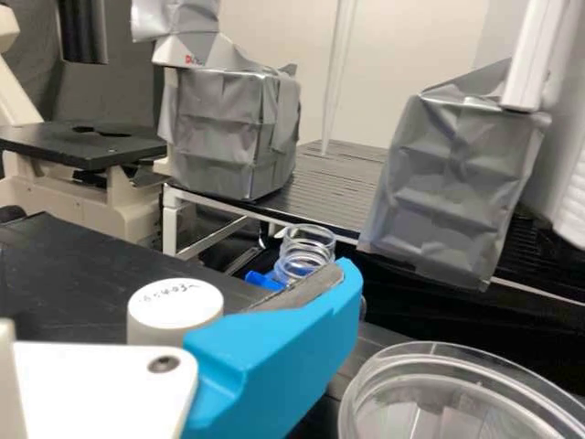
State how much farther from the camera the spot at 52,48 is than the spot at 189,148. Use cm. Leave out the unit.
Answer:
55.5
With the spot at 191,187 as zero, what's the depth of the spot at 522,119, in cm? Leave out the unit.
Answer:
-14.5
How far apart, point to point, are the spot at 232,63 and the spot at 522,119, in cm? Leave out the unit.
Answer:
26.6
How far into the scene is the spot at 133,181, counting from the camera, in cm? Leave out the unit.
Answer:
45.1
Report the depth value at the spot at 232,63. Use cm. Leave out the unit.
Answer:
39.5
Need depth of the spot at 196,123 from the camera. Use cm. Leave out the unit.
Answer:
36.6
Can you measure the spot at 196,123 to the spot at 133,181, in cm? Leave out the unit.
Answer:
13.2
